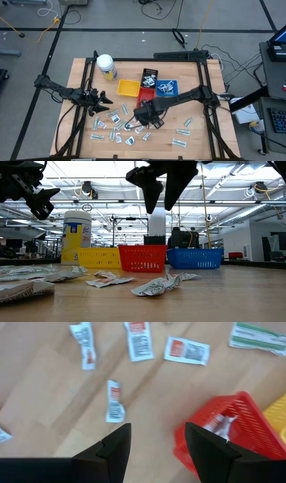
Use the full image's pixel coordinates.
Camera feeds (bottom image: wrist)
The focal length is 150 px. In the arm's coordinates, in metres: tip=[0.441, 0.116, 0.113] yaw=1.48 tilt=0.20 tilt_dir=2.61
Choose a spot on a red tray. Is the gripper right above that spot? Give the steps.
Red tray: pixel (232, 412)
Where the gripper would land: (144, 403)
Offset right in the image ≈ 0.134 m
Offset up in the image ≈ -0.013 m
Image right, in the arm's axes = (cos(yaw), sin(yaw)) = (cos(1.48), sin(1.48)) = (0.091, 0.996)
Image up, in the arm's axes = (-sin(yaw), cos(yaw)) = (-0.996, 0.091)
Move = offset right × image right + offset up × image up = 0.134 × (0.091, 0.996) + (-0.013) × (-0.996, 0.091) = (0.025, 0.132) m
Target = tip + move = (0.441, 0.116) + (0.025, 0.132) = (0.466, 0.248) m
Length of the move = √(0.025² + 0.132²) = 0.134 m
Lined up (within 0.02 m)? 0.134 ≥ 0.02, so no
